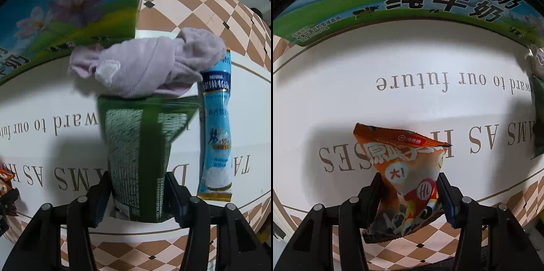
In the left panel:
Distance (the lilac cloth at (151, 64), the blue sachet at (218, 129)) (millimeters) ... 83
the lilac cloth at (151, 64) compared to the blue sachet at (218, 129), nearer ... lilac cloth
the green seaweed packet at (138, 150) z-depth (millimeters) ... 84
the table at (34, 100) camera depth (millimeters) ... 106
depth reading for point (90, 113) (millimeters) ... 112
